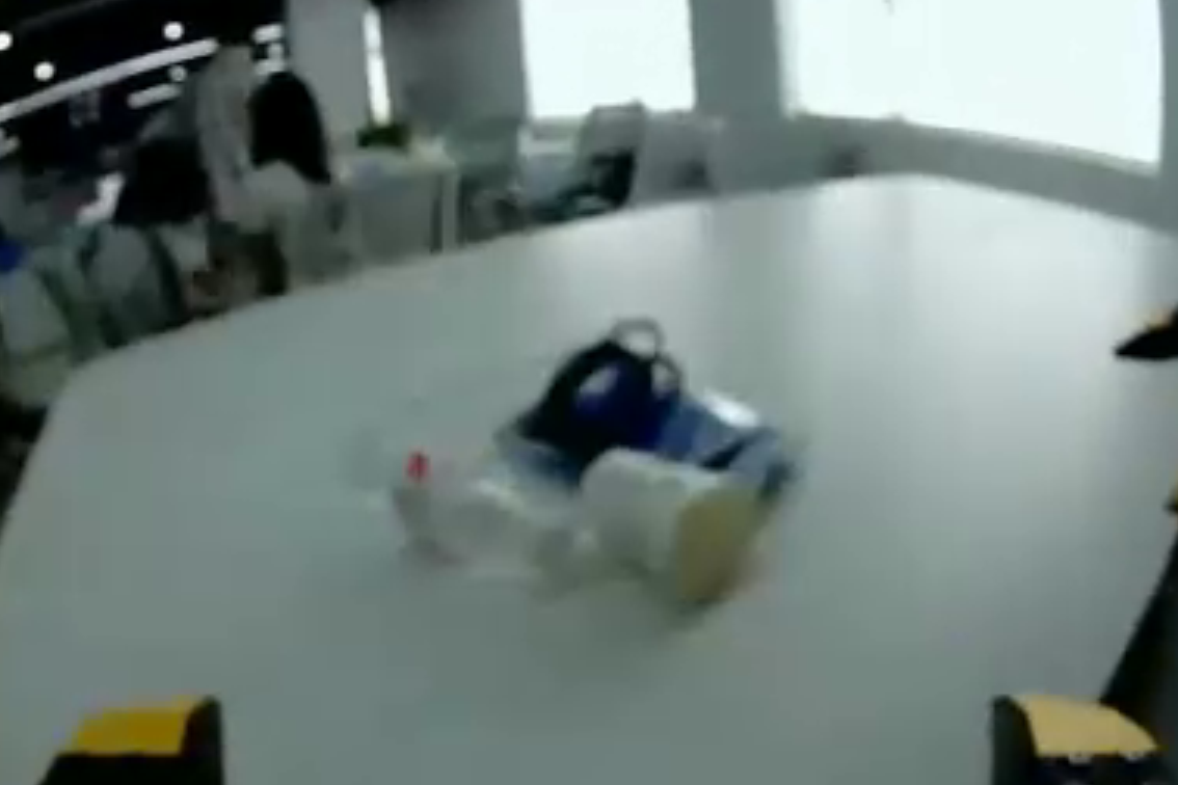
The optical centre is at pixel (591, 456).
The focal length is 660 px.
Q: Could you estimate the x, y, z coordinates of the paper cup relative to the camera? I'd like them in meters, and the axes are x right, y down, z forward.
A: (0.039, 0.044, 0.322)
